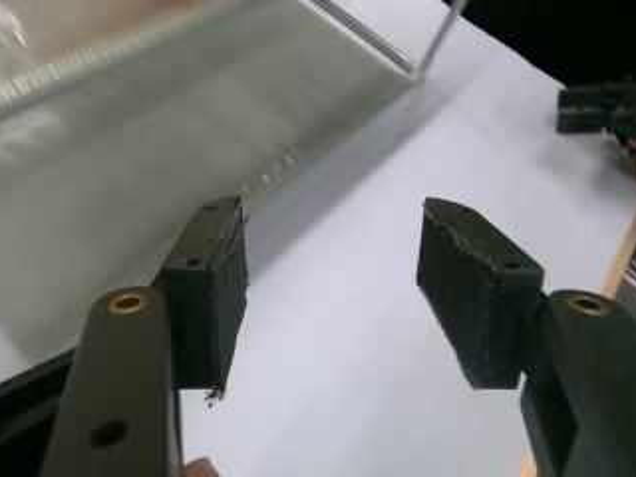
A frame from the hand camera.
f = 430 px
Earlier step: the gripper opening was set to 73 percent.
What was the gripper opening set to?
73 percent
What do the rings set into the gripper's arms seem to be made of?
brass-colored metal
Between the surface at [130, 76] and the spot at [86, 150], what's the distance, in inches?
3.5
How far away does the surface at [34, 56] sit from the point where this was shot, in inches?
14.2
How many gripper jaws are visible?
There are two gripper jaws.
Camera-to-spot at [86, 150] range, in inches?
12.9
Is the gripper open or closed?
open
